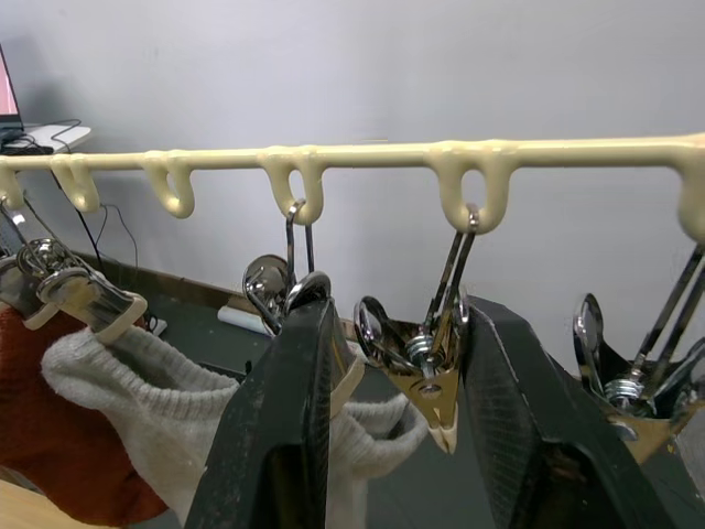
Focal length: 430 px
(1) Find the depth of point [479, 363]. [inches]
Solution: roughly 3.4 in
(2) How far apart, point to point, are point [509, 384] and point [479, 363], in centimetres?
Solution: roughly 1.6 cm
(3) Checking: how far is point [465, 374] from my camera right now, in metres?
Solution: roughly 0.096 m
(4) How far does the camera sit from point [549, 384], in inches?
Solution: roughly 2.6 in
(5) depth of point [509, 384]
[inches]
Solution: roughly 2.7 in
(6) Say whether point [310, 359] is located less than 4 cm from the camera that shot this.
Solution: no
